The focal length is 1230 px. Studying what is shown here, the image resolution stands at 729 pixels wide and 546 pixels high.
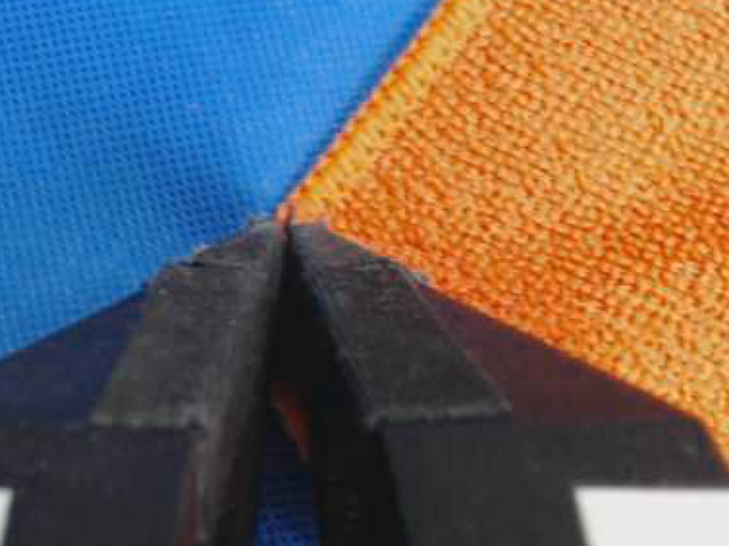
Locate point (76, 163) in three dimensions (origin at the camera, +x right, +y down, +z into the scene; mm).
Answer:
(-35, -13, 148)

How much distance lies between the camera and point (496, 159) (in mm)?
168

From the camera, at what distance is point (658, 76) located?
17.2 centimetres

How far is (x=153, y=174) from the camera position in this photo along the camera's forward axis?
0.489 feet

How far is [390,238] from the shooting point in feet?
0.541

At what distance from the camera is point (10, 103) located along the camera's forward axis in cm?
14.9

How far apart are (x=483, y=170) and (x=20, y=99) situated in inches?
2.44

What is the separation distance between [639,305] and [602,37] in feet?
0.123

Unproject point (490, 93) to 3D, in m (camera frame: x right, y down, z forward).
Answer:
(0.017, -0.025, 0.170)

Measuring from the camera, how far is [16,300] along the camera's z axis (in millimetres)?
146

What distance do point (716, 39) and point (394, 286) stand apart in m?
0.080

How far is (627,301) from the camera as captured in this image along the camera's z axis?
16.6 centimetres

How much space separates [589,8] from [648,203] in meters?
0.029

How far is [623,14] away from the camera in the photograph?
0.568 ft

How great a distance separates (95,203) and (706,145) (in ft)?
0.271

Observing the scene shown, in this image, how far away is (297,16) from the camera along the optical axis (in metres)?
0.156

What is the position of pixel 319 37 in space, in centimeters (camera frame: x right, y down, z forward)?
(-0.6, -3.0, 15.5)
